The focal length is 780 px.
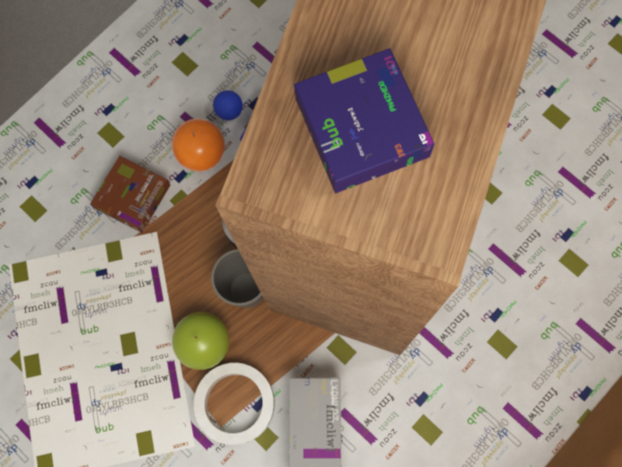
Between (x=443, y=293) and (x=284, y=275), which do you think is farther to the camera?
(x=284, y=275)

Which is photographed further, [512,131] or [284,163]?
[512,131]

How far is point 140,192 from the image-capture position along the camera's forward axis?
42.67 inches

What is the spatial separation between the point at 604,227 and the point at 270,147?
66.3 cm

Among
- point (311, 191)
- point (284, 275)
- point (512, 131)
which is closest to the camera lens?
point (311, 191)

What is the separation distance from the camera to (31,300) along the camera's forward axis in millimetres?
1078

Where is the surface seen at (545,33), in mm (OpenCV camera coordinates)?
(346, -295, 1156)

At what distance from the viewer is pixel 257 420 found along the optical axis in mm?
1006

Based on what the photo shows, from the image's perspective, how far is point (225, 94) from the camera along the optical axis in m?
1.102

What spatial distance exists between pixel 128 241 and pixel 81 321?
127mm

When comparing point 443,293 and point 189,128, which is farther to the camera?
point 189,128

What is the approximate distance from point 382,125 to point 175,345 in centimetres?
54.4

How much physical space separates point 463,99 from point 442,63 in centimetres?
3.3

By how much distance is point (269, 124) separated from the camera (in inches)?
23.21

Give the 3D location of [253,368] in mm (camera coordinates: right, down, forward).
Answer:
(-76, 176, 1023)

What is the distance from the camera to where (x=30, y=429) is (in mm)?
1035

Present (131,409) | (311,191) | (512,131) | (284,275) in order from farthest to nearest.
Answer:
(512,131), (131,409), (284,275), (311,191)

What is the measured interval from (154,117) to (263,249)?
537 millimetres

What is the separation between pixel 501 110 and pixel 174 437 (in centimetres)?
65.3

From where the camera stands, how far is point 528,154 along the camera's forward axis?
43.72 inches

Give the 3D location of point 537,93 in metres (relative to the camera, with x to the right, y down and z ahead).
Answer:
(0.328, -0.202, 1.133)

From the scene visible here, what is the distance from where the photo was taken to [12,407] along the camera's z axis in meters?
1.043

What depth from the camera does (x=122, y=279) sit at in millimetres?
1082
